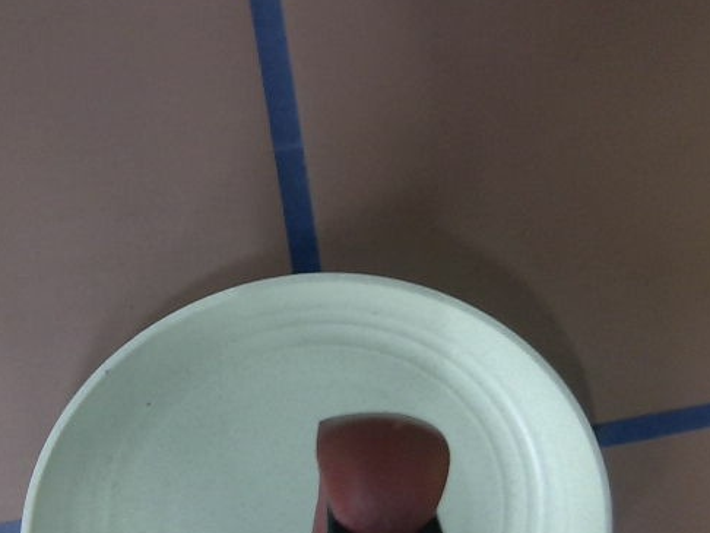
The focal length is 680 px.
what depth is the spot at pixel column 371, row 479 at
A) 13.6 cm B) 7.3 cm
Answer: A
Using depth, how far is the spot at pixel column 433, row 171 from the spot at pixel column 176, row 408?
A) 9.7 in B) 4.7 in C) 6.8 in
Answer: B
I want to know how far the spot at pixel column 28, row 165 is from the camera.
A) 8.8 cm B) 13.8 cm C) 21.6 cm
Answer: C
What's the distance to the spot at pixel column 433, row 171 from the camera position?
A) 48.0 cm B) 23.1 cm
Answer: B
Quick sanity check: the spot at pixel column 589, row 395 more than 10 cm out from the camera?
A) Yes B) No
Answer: A
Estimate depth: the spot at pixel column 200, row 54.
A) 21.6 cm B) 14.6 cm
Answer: A
